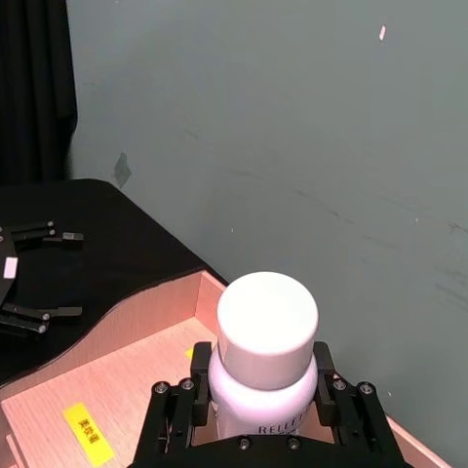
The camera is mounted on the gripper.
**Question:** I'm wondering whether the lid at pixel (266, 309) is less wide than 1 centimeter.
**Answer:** no

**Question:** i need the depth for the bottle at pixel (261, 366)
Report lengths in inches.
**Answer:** Estimated at 4.1 inches.

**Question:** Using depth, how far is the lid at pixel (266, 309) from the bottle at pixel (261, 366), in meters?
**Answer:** About 0.016 meters.

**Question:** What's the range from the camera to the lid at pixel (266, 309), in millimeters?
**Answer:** Roughly 111 millimeters from the viewpoint.

